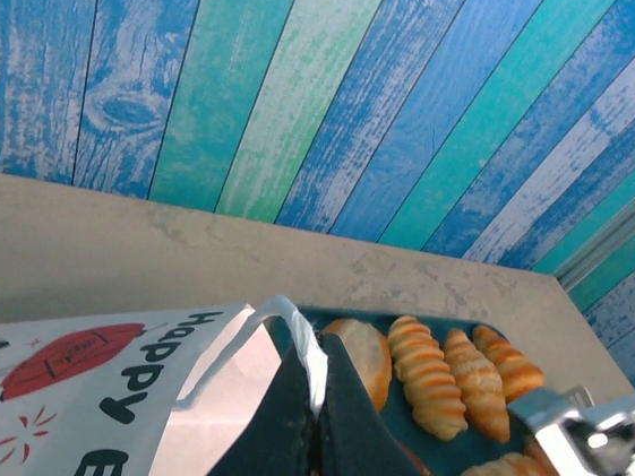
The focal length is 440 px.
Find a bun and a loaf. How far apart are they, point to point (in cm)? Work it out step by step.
Bun: pixel (365, 345), depth ≈ 46.9 cm
Loaf: pixel (432, 394), depth ≈ 48.9 cm
Offset across the image ≈ 9.9 cm
Depth offset = 48.9 - 46.9 = 2.0 cm
Distance = √(offset across the image² + depth offset²) = √(9.9² + 2.0²) = 10.1 cm
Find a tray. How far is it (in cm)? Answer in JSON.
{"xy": [471, 450], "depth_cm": 49.9}
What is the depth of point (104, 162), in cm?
56.4
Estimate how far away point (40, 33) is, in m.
0.453
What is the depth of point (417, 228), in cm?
76.2
